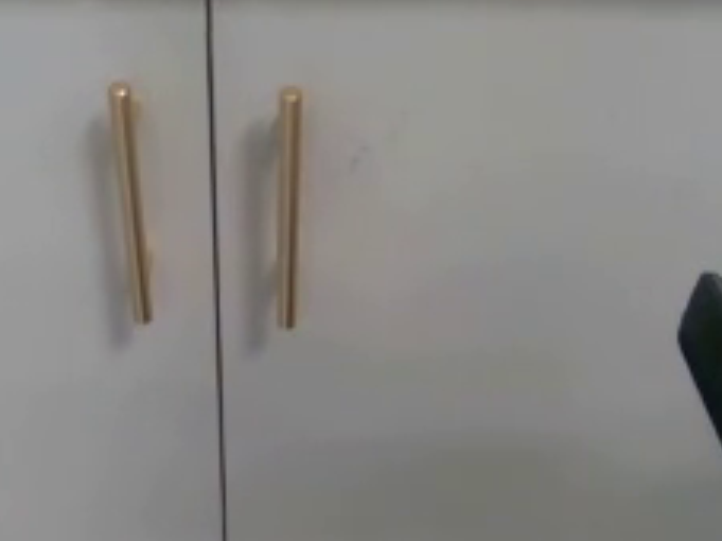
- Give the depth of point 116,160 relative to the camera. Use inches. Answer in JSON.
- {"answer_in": 20.6}
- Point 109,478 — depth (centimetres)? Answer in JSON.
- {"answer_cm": 74.8}
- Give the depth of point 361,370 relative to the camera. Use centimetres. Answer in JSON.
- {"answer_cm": 68.5}
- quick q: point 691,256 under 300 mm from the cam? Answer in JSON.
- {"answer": false}
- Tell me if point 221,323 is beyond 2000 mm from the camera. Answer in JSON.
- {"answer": false}
